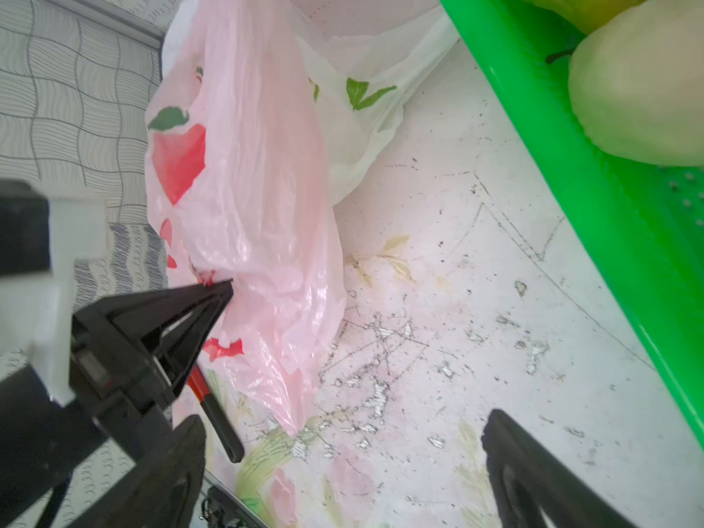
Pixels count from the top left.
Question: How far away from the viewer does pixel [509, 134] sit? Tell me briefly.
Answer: Maybe 8.9 in.

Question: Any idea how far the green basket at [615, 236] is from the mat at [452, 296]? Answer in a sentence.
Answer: I'd say 5.6 in.

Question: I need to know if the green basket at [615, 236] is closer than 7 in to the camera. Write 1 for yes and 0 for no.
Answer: 1

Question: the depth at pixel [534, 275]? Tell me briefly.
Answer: About 8.8 in.

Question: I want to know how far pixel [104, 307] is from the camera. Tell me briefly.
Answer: Around 6.8 in.

